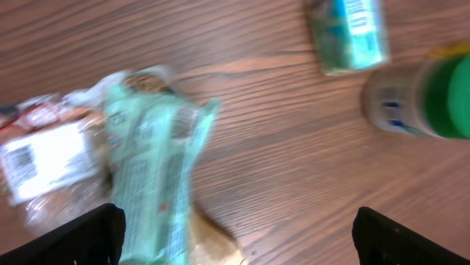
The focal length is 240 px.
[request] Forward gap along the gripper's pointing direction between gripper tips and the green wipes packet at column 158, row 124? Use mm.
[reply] 73mm or so.
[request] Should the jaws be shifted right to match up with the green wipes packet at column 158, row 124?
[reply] no
